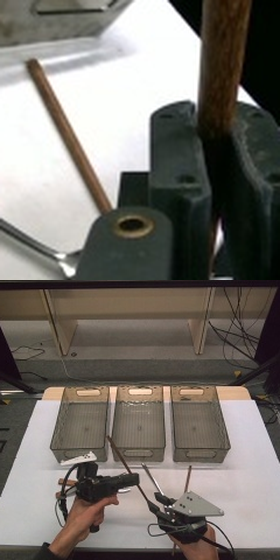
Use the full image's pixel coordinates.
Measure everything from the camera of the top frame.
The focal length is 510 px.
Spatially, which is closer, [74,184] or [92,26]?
[74,184]

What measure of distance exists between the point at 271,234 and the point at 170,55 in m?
0.395

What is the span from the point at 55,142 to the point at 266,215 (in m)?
0.225

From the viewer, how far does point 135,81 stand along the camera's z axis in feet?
1.278

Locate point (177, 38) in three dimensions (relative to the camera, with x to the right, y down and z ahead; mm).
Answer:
(37, -99, 494)

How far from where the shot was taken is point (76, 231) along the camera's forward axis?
0.260 meters

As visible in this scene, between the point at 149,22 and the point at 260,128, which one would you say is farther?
the point at 149,22

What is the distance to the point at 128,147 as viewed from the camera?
33.2cm

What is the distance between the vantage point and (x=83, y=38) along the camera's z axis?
1.230 ft

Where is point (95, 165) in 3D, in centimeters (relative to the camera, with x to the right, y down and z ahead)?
(-2.6, 1.5, 30.1)

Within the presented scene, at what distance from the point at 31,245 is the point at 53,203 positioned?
0.033m

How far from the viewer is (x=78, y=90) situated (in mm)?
334

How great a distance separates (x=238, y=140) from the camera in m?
0.091

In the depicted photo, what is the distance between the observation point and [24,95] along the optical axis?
0.295 meters

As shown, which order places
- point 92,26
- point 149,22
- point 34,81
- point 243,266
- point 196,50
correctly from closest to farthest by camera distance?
1. point 243,266
2. point 34,81
3. point 92,26
4. point 149,22
5. point 196,50

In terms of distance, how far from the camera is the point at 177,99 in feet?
1.370

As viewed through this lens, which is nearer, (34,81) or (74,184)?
(74,184)

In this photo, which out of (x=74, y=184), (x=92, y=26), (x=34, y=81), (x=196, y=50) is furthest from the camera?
(x=196, y=50)

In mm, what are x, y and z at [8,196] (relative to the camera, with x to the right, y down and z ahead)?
(-62, 26, 245)

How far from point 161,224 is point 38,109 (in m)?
0.235

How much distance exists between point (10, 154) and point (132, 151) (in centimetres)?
9.5

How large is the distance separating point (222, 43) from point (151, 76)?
1.087 ft

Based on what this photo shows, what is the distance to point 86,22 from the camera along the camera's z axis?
1.149ft
